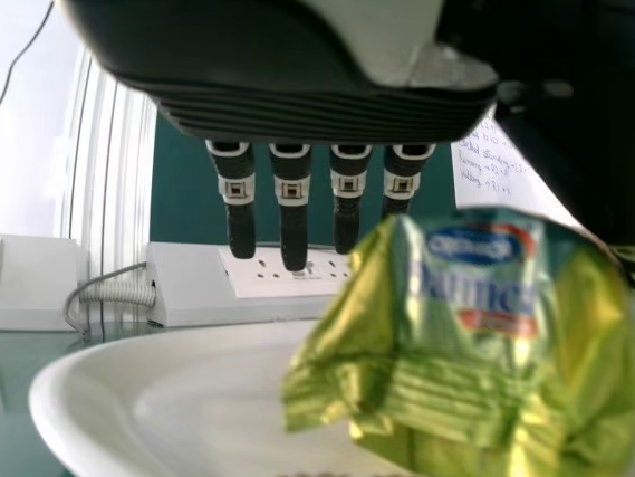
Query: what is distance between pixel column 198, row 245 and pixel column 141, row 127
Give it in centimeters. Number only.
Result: 17
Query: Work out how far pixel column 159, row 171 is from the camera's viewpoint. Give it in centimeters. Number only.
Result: 53
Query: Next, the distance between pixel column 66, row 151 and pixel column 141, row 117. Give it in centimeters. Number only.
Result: 11
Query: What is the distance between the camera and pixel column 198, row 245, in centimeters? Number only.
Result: 53
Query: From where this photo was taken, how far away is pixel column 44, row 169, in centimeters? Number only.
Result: 46
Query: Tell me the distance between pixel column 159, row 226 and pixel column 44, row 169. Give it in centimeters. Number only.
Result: 16
